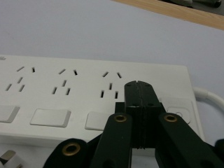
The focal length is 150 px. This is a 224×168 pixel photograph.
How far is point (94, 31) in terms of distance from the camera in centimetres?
24.2

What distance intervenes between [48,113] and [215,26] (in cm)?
31.7

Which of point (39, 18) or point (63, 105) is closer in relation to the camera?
point (63, 105)

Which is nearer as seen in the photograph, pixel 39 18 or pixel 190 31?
pixel 190 31

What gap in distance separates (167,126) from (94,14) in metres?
0.262

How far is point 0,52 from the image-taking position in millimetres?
217

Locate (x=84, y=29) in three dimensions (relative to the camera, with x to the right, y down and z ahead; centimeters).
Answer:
(-4.4, -8.8, 24.6)

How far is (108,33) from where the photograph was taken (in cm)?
23.7

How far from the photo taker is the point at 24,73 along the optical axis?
15.8cm

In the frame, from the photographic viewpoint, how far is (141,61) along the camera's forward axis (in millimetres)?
195

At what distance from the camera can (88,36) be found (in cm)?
23.3

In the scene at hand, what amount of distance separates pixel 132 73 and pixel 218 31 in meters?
0.183

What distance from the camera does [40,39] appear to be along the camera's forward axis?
233 mm

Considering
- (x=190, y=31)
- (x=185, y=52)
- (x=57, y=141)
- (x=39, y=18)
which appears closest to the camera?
(x=57, y=141)

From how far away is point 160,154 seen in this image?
0.069 m

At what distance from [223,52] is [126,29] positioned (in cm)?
14.5

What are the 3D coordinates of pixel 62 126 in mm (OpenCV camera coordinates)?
(-38, 33, 120)
